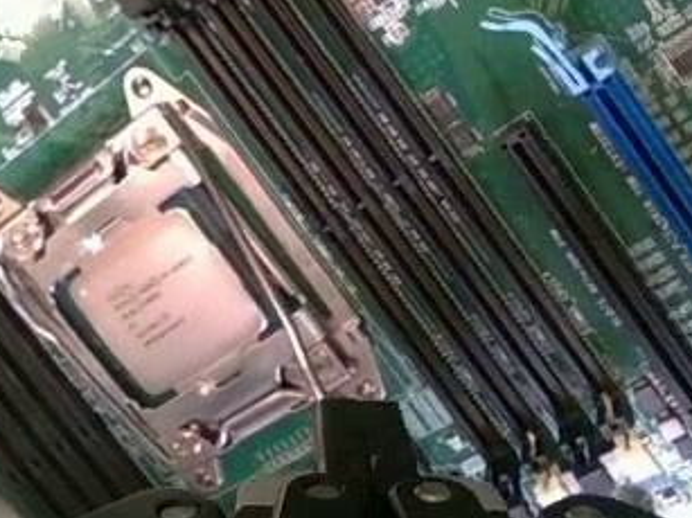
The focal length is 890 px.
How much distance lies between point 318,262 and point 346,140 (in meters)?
0.032

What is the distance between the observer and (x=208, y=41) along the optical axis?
0.206 metres

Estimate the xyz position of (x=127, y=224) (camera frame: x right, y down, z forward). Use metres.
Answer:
(-0.055, -0.009, 0.222)

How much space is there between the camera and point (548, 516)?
0.108m

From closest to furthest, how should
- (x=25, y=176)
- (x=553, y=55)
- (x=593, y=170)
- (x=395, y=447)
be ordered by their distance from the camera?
(x=395, y=447) < (x=553, y=55) < (x=593, y=170) < (x=25, y=176)

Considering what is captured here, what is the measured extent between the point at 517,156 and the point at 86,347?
125 millimetres

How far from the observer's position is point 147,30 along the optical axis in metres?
0.210

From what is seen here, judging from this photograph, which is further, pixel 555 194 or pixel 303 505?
pixel 555 194

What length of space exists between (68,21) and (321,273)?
8.9cm

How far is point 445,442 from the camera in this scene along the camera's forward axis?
23.5 cm

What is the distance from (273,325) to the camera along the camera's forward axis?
0.225 m

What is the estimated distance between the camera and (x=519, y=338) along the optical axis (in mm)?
215

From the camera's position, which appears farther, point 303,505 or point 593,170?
point 593,170

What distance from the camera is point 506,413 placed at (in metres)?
0.222

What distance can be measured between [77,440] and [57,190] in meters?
0.076

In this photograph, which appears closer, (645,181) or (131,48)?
(645,181)

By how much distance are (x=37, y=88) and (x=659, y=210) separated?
154mm

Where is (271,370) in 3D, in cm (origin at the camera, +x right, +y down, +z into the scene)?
(-1.9, 2.8, 22.9)

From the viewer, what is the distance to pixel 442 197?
209mm

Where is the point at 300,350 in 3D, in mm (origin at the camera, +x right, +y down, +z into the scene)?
(-11, 23, 225)

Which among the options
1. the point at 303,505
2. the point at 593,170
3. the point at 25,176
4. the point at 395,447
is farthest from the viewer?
the point at 25,176

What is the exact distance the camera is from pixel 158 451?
9.87 inches

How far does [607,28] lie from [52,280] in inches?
5.93
